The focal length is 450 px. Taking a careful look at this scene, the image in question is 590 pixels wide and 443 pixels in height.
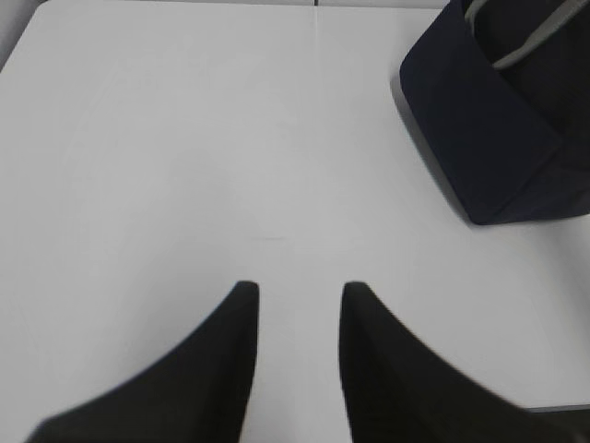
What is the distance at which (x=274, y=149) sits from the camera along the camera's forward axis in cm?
50.7

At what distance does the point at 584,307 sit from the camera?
40.1 cm

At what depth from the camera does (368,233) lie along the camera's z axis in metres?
0.441

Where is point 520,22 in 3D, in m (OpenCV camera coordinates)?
(0.193, -0.157, 0.392)

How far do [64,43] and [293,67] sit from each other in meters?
0.307

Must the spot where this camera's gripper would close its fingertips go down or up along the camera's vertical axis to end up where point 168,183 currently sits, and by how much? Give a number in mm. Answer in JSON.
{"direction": "up", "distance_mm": 55}

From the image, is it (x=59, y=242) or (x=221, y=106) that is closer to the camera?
(x=59, y=242)

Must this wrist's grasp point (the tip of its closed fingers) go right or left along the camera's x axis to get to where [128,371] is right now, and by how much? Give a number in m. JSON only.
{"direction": "left", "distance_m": 0.129}

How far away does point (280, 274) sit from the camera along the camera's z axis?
1.337ft

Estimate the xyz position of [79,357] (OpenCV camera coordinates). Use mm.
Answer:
(-166, 117, 353)

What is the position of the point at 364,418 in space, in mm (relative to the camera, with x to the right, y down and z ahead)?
(14, 42, 91)

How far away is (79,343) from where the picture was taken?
36.0cm

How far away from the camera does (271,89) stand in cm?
57.3

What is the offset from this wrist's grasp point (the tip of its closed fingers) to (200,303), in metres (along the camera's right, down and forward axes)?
(-0.082, 0.051, 0.266)

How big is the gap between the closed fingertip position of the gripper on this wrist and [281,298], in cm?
27.7

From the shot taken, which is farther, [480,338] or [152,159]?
[152,159]

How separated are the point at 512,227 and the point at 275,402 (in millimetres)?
285

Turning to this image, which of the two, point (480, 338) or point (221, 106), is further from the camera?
point (221, 106)

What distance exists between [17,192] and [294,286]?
0.947 ft

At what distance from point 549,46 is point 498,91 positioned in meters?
0.053

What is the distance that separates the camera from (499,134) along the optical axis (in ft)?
1.323

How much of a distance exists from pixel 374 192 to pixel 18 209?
1.145 ft

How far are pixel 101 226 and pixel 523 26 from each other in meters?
0.415

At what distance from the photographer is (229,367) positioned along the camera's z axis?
0.251 ft

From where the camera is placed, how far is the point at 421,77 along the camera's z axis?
51.5cm
